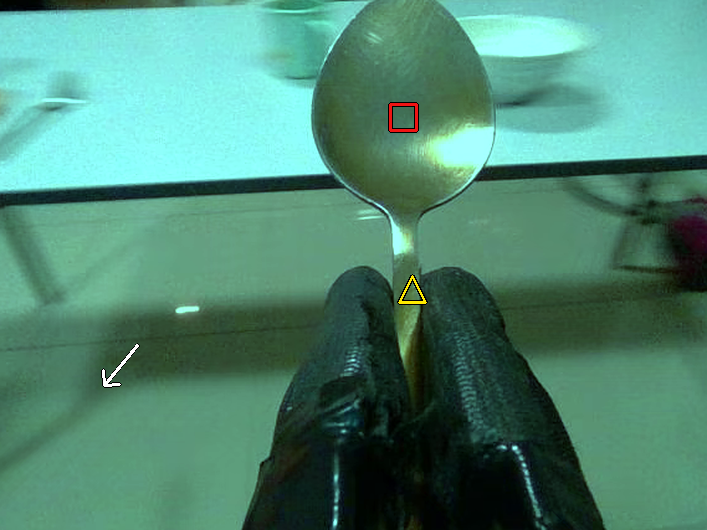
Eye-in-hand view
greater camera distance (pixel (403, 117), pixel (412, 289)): pixel (403, 117)
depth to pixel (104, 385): 1022 mm
